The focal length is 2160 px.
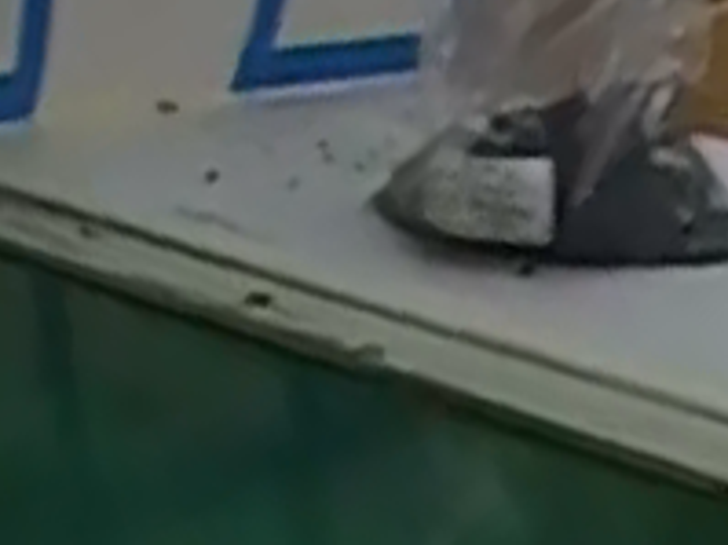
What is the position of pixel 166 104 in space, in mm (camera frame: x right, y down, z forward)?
(-95, -81, 1033)

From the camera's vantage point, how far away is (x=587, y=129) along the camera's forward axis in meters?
0.809

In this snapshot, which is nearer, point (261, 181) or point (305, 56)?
point (261, 181)

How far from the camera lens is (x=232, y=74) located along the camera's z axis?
3.392ft

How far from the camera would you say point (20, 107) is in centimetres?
103.4

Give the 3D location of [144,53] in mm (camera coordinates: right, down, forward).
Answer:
(-102, -102, 995)

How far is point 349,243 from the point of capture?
94.4 centimetres

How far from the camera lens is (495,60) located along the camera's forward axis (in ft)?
2.708

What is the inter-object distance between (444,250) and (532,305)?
0.042 m

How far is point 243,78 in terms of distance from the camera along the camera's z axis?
3.396 feet

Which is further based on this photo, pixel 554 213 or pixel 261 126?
pixel 261 126

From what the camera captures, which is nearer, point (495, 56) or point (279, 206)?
point (495, 56)

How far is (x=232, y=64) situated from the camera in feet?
3.380

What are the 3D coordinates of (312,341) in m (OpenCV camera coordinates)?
(-0.019, 0.026, 0.804)

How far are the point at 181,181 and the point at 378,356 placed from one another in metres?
0.184

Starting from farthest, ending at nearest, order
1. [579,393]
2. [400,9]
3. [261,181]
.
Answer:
[400,9]
[261,181]
[579,393]

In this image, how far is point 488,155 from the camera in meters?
0.839

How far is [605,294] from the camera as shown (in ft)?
2.827

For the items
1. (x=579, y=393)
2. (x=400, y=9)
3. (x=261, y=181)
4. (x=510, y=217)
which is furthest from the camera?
(x=400, y=9)

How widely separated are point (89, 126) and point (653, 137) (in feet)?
0.994

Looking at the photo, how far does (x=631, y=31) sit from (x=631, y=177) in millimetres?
57

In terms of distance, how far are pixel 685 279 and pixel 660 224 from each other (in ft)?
0.101

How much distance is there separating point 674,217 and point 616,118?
1.88 inches
